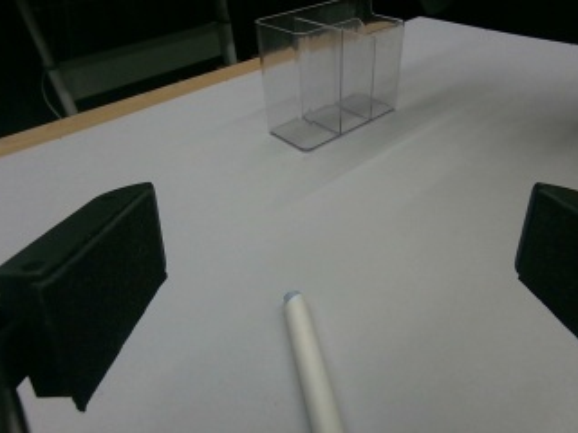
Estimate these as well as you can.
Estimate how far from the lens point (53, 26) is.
Approx. 148.5 centimetres

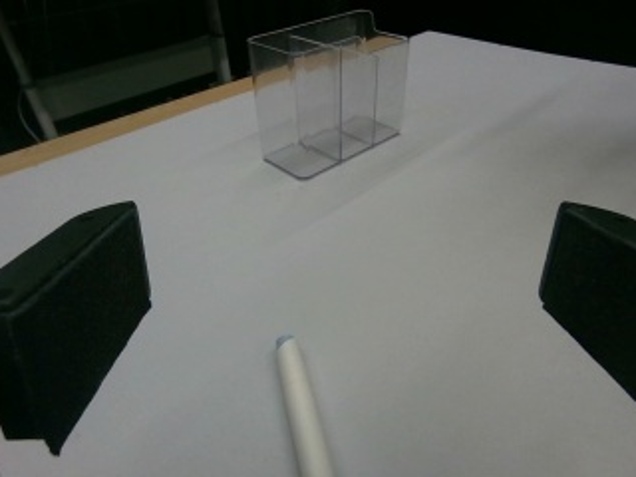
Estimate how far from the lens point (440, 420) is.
Approx. 19.4 centimetres

